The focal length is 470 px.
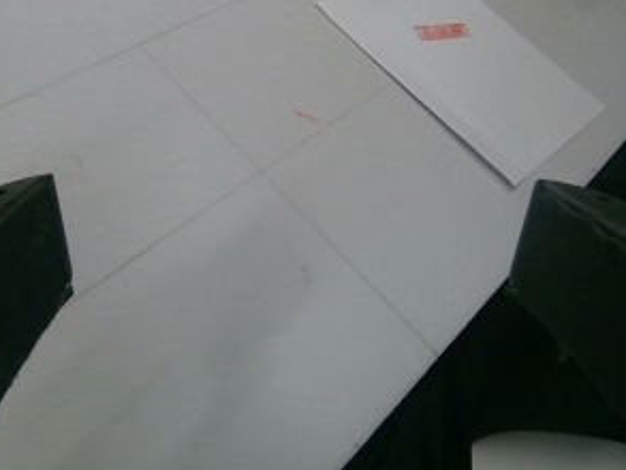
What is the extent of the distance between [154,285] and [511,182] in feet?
0.598

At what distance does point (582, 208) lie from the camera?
0.077 meters

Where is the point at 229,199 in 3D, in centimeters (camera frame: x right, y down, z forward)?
(-3.6, -1.5, 19.7)

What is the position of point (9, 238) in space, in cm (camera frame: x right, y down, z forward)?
(-4.8, 0.0, 6.8)

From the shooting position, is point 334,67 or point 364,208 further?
point 334,67

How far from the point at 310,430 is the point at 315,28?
0.207m

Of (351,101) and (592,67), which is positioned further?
(592,67)

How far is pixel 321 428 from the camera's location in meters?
0.167

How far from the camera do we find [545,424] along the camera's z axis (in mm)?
209

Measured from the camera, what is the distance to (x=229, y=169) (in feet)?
0.669

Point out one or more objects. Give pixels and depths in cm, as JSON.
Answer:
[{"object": "paper", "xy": [468, 82], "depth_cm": 27.3}]

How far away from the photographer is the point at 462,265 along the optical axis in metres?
0.216

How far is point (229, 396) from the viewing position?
16.3 centimetres

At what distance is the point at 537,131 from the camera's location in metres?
0.270

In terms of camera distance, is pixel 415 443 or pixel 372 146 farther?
pixel 372 146

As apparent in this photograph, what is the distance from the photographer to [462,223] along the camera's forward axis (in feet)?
0.744

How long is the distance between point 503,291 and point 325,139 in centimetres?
10.8

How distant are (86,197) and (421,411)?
16.0 centimetres
